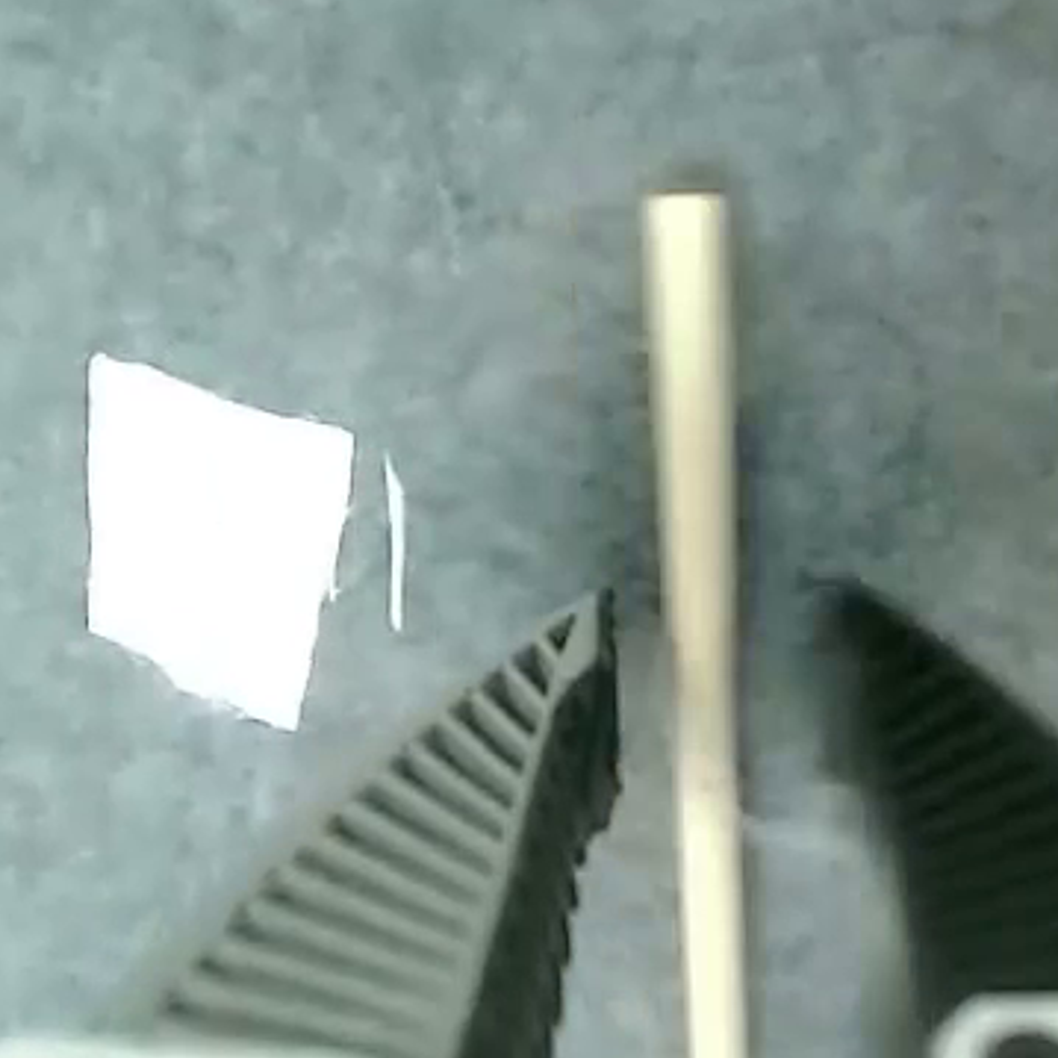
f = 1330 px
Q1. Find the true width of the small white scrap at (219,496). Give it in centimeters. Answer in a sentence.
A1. Side to side, the width of the small white scrap at (219,496) is about 2.1 cm.

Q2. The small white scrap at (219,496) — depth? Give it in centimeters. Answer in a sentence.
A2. From where the picture was taken, the small white scrap at (219,496) is about 11.7 cm away.

